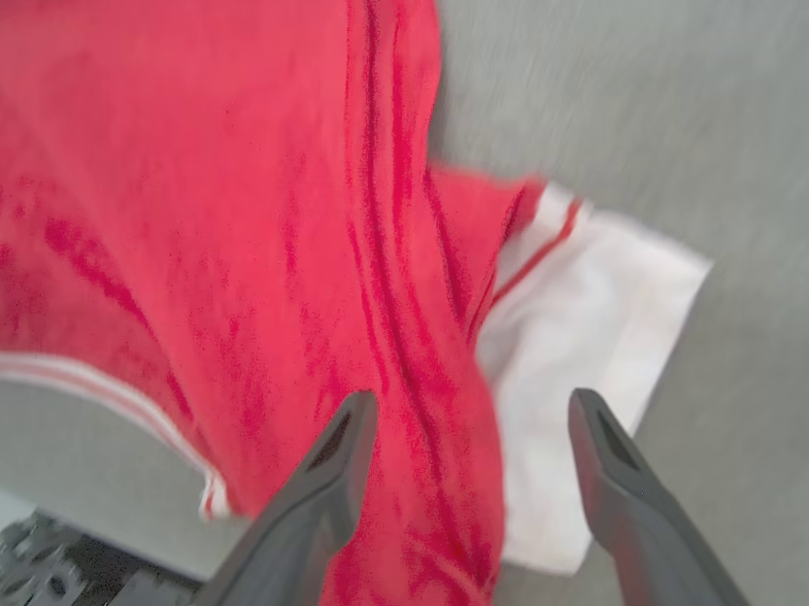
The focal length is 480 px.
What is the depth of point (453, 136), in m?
0.178
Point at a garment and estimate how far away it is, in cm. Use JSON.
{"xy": [181, 214], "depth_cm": 19.6}
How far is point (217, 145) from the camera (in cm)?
19.3
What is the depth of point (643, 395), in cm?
16.5
